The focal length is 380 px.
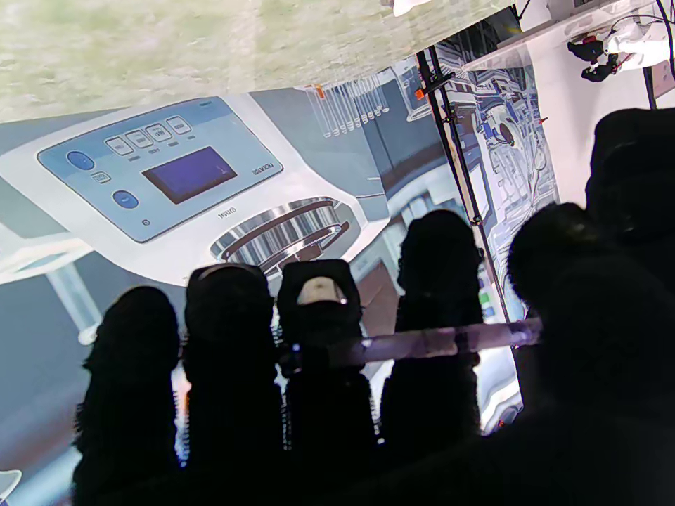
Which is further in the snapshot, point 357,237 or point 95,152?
point 357,237

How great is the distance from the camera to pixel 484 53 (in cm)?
174.8

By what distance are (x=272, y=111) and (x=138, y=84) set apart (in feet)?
1.173

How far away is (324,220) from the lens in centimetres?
81.6

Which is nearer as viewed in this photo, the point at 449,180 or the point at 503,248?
the point at 449,180

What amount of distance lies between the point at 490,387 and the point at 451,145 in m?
0.787

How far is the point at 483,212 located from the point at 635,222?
159.2 centimetres

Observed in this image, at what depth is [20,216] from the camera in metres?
0.425

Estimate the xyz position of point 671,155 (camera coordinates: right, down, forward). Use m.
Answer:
(0.104, -0.030, 0.122)

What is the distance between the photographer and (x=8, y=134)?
429 millimetres

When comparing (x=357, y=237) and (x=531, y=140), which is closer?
(x=357, y=237)

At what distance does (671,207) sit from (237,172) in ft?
2.056

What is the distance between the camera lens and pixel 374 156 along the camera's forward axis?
1.017m

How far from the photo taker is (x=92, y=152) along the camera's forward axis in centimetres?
49.4

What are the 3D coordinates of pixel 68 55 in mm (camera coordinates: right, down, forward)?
(-221, -163, 304)

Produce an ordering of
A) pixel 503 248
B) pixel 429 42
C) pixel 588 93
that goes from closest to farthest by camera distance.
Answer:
pixel 429 42 → pixel 503 248 → pixel 588 93

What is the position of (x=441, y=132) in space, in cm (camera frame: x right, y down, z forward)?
(31.6, -37.0, 119.2)

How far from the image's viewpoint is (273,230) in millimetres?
702

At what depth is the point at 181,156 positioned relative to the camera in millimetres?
591

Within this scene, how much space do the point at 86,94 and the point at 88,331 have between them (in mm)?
273

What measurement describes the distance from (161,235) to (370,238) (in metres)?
0.512

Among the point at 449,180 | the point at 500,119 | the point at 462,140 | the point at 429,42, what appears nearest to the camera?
the point at 429,42

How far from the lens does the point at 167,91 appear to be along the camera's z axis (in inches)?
19.13
